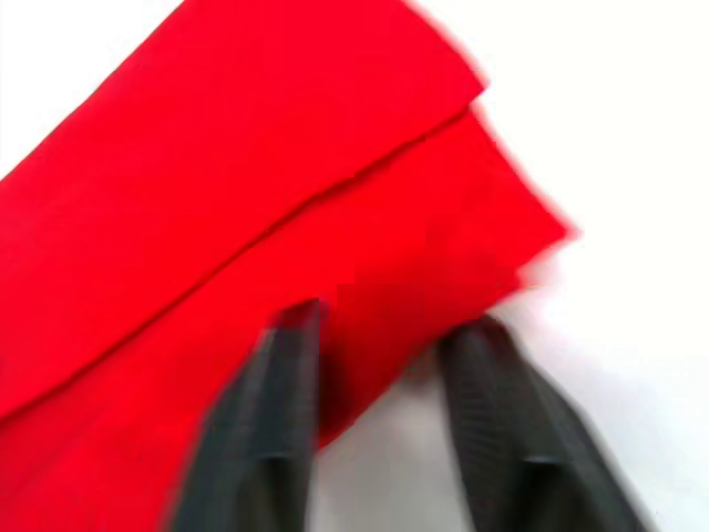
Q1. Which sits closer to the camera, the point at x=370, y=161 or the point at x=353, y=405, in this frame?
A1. the point at x=353, y=405

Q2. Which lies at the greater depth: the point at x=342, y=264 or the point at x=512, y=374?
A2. the point at x=342, y=264

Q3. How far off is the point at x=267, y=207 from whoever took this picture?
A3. 4.5 inches

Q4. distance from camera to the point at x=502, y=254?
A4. 3.6 inches

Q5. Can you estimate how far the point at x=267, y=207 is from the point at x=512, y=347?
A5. 2.8 inches

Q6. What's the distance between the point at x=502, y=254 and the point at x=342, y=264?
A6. 1.4 inches

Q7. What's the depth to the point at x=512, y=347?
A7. 2.8 inches

